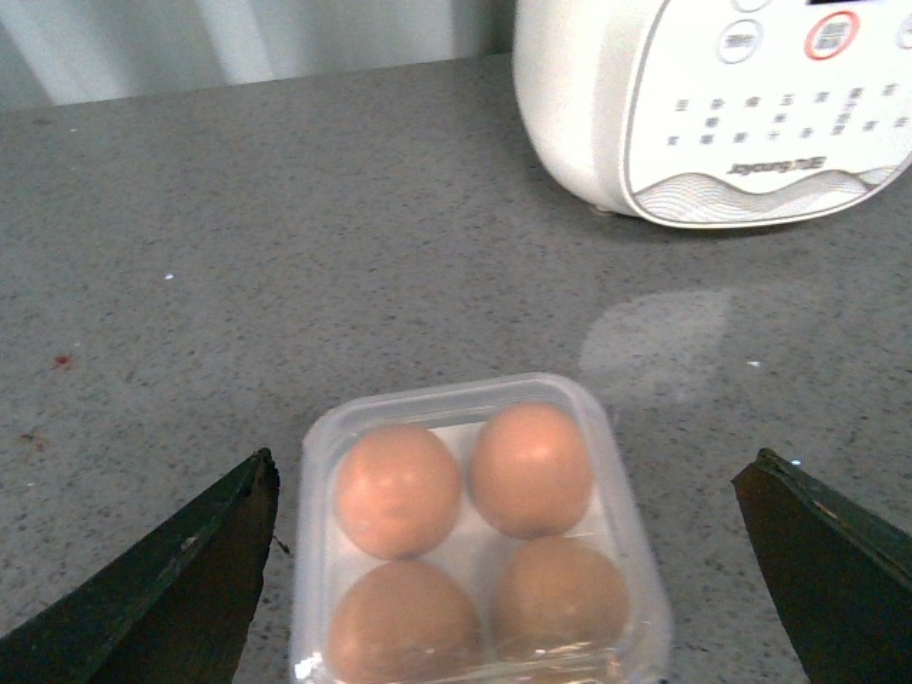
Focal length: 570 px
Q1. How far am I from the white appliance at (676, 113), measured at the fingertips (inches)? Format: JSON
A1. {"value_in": 8.2}

